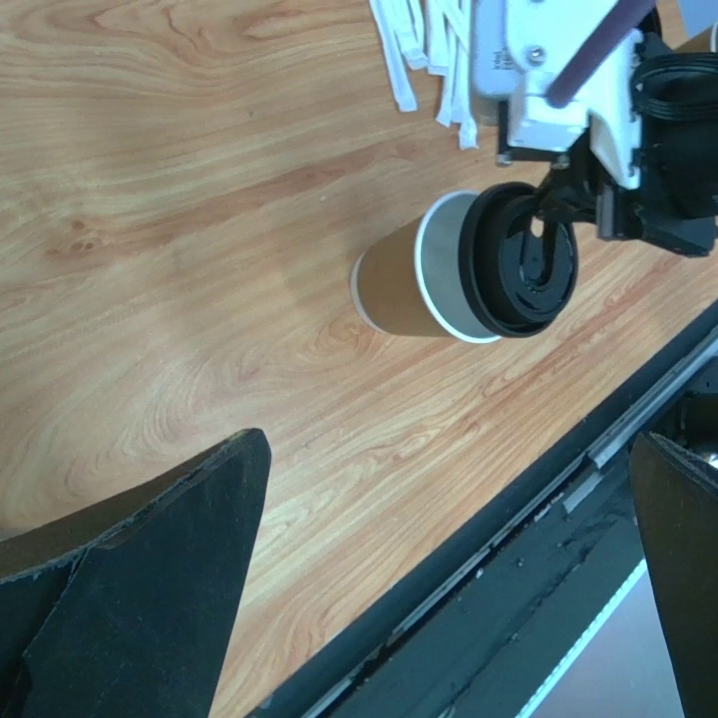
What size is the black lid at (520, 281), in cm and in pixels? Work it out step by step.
Actual span ≈ 8.6 cm
Endpoints: (510, 184), (526, 336)
Span in pixels = √((526 - 510)² + (336 - 184)²) = 153 px
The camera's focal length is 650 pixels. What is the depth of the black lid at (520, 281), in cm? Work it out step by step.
Depth = focal length × actual span / span in pixels = 650 × 8.6 / 153 = 36.5 cm
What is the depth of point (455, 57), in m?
0.494
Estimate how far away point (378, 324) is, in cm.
42.6
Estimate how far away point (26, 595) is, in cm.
6.5
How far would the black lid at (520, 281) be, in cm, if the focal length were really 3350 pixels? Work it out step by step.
Depth = focal length × actual span / span in pixels = 3350 × 8.6 / 153 = 188.3 cm
